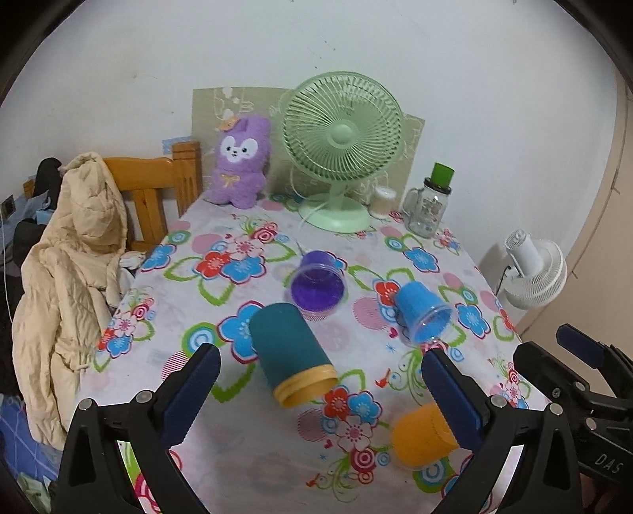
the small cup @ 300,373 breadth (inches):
2.5
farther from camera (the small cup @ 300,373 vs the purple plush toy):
purple plush toy
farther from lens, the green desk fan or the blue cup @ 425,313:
green desk fan
